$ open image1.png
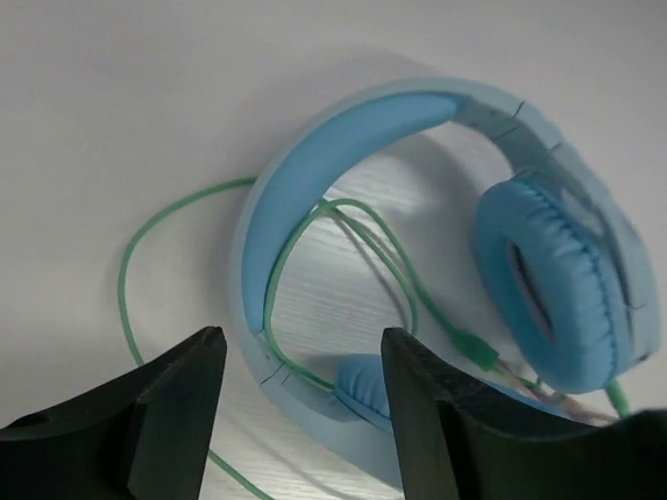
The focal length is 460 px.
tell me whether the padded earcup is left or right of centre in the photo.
right
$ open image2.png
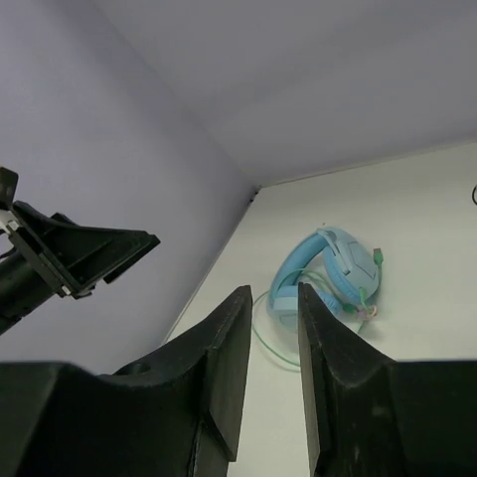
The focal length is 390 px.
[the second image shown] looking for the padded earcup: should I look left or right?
right
